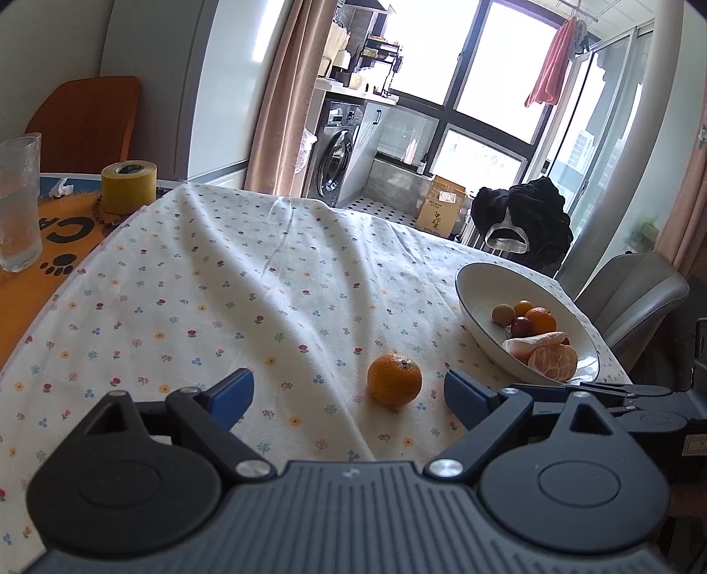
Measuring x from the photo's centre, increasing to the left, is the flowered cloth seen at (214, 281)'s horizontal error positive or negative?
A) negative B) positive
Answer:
B
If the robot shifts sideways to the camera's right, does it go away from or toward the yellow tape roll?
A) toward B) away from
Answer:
B
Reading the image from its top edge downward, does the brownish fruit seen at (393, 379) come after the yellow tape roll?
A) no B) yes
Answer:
B
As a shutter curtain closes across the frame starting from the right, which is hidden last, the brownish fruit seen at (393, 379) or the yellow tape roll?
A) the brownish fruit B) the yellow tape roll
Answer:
B
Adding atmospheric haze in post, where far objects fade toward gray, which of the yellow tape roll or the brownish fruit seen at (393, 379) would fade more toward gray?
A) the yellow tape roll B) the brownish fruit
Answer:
A
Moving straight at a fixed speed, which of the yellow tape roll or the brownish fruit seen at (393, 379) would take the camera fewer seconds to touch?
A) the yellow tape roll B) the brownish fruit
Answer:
B
